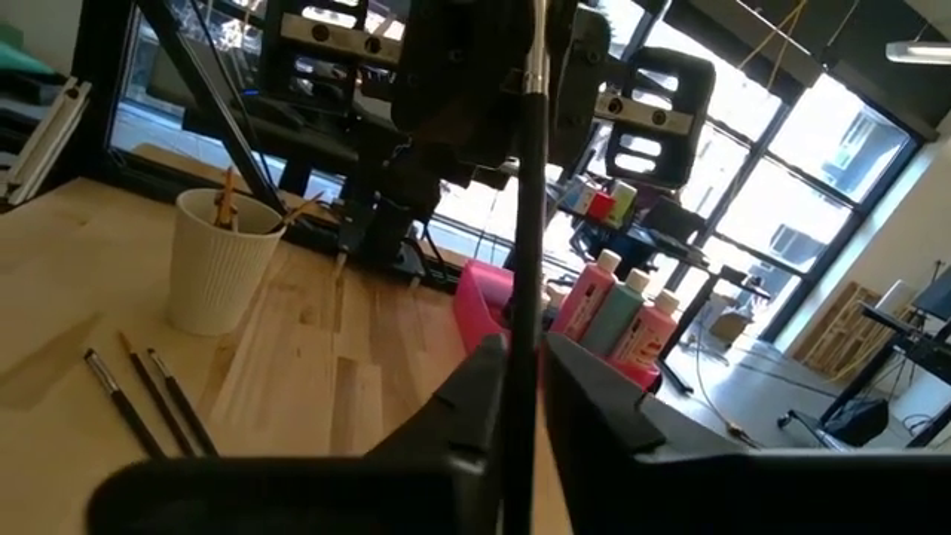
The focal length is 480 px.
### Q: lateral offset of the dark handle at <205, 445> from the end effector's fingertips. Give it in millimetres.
The arm's lateral step to align the jaws with the dark handle at <205, 445> is 198 mm left.

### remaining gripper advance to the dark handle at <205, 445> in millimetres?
In the pointing direction, the distance still to close between the jaws and the dark handle at <205, 445> is 162 mm.

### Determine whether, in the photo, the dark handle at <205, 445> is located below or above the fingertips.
The dark handle at <205, 445> appears below the fingertips in the photo.

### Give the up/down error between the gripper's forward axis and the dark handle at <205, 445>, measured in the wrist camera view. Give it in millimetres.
To line the gripper up with the dark handle at <205, 445> in its own frame, it must move 168 mm down.

